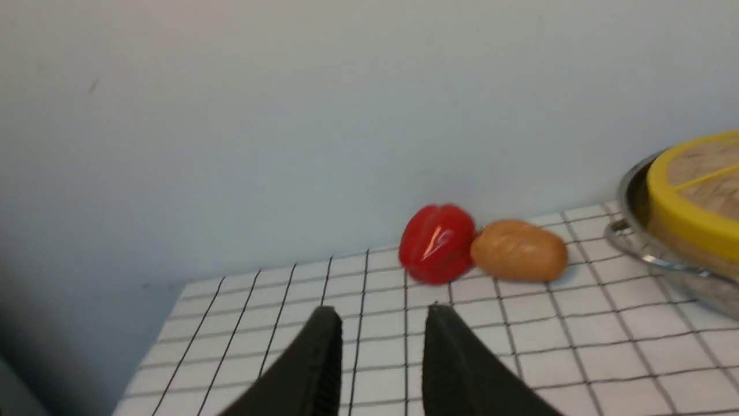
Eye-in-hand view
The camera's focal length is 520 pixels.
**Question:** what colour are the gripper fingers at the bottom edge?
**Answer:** Black

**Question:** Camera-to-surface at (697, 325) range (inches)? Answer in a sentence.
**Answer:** In this image, the depth of the surface at (697, 325) is roughly 16.8 inches.

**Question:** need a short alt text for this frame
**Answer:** A robot gripper faces a tiled counter with a few items near the back wall.

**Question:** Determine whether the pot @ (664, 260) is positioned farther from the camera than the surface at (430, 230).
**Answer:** nope

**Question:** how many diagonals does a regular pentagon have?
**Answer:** A regular pentagon has five diagonals.

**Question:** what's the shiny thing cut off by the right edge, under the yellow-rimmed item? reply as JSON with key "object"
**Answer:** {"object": "metal pot or bowl with a handle"}

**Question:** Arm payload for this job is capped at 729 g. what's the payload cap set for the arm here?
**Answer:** The payload cap is 729 g.

